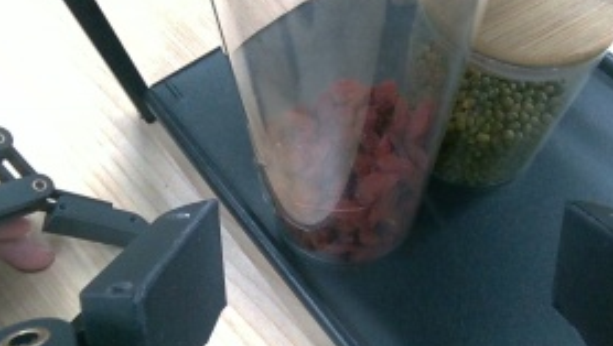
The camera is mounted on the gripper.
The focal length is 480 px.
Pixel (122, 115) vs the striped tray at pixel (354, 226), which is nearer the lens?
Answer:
This image doesn't seem to have a striped tray in it.
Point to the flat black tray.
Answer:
(501, 320)
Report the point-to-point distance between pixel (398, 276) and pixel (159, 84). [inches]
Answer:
It comes to 6.0 inches.
